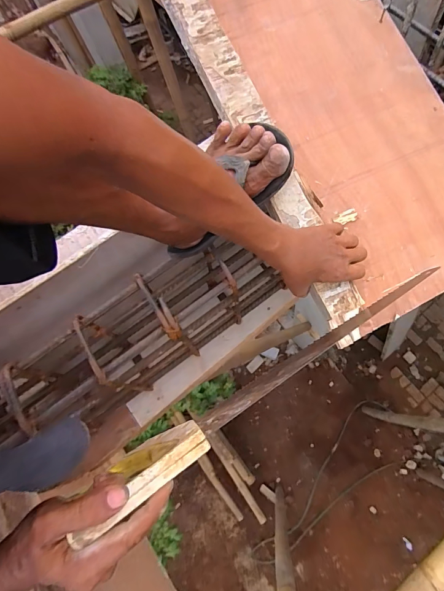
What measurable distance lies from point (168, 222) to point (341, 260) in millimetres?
218

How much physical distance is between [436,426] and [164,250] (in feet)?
6.234

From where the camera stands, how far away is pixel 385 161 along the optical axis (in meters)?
0.494

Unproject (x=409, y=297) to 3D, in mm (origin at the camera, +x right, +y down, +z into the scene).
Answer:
(276, 1, 476)

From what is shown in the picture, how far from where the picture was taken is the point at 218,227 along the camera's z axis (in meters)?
0.325

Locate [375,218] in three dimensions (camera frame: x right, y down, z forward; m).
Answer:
(0.233, -0.119, 0.489)

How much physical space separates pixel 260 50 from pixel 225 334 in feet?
1.708

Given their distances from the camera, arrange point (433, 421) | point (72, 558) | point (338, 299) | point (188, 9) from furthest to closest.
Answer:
point (433, 421) > point (188, 9) > point (338, 299) > point (72, 558)

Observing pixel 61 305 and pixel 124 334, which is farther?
pixel 124 334

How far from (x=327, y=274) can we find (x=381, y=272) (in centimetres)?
12.7

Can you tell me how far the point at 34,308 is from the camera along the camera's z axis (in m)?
0.542

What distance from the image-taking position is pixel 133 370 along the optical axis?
57.7 centimetres

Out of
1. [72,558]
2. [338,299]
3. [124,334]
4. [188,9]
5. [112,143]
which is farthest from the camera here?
[124,334]

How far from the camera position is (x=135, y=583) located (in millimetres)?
581

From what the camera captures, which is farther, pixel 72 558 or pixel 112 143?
pixel 72 558

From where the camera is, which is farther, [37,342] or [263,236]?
[37,342]

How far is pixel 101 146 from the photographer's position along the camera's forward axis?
22.4 centimetres

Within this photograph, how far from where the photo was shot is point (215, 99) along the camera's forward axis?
492 millimetres

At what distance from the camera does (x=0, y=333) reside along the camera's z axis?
0.544m

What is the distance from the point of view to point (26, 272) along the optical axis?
32.7 centimetres

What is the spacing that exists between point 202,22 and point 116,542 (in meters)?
0.631

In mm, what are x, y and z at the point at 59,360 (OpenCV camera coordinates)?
(-252, 98, 606)

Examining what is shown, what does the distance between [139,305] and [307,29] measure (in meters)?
0.535
